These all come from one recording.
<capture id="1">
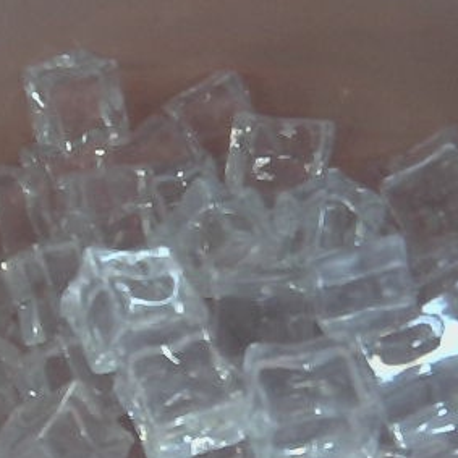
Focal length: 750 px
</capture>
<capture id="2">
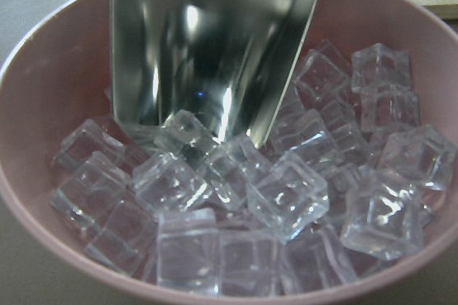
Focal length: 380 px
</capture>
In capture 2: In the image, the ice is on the right.
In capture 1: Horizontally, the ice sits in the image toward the left.
